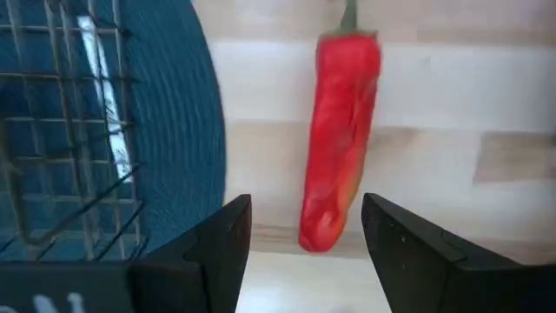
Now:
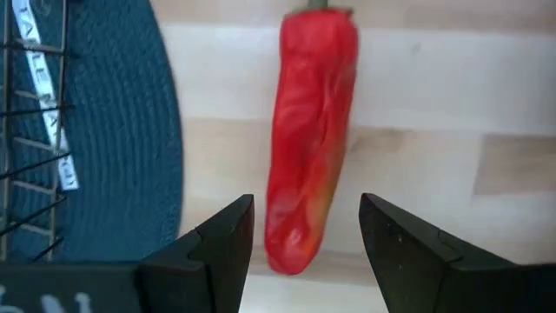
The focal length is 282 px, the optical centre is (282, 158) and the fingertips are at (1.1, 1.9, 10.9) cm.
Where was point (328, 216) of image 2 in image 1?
[353, 202]
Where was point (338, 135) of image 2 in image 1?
[365, 136]
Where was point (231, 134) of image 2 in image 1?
[268, 133]
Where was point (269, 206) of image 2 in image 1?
[306, 194]
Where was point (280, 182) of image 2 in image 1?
[316, 174]
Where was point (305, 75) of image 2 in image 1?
[339, 87]
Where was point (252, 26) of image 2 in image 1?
[288, 41]
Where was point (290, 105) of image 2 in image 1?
[326, 112]
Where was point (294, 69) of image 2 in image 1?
[330, 83]
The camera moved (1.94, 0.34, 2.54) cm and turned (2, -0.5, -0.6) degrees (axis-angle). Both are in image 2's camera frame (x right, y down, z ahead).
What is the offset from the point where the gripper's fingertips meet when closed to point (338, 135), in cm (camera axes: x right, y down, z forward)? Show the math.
Same point in image 1: (365, 136)
Lens distortion: small
Without the rotation = (365, 136) rotated by (-2, 0.5, 0.6) degrees = (368, 147)
Shift in x = 368 - 338 = 30 px
Pixels from centre = 368 - 282 = 86 px
Depth = (focal length * move right - pixels from centre * move ahead) / shift = (282 * 1.94 - 86 * 2.54) / 30 = (547.08 - 218.44) / 30 = 328.64 / 30 = 11.0 cm
Right of the camera = (x - centre x) * depth / focal length = (338 - 282) * 11.0 / 282 = 2.2 cm
Down from the camera = (y - centre y) * depth / focal length = (135 - 158) * 11.0 / 282 = -0.9 cm
Offset = (right, down, depth) - fingertips = (2.2, -0.9, 11.0) - (1.1, 1.9, 10.9) = (1.1, -2.8, 0.1) cm
Between the fingers? no
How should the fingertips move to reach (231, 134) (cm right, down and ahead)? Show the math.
Same point in image 1: (268, 133)
Lens distortion: small
Without the rotation = (268, 133) rotated by (-2, 0.5, 0.6) degrees = (271, 143)
Shift in x = 271 - 231 = 40 px
Pixels from centre = 271 - 282 = -11 px
Depth = (focal length * move right - pixels from centre * move ahead) / shift = (282 * 1.94 - (-11) * 2.54) / 40 = (547.08 - (-27.94)) / 40 = 575.02 / 40 = 14.4 cm
Right of the camera = (x - centre x) * depth / focal length = (231 - 282) * 14.4 / 282 = -2.6 cm
Down from the camera = (y - centre y) * depth / focal length = (134 - 158) * 14.4 / 282 = -1.2 cm
Offset = (right, down, depth) - fingertips = (-2.6, -1.2, 14.4) - (1.1, 1.9, 10.9) = (-3.7, -3.1, 3.5) cm
Between the fingers? no
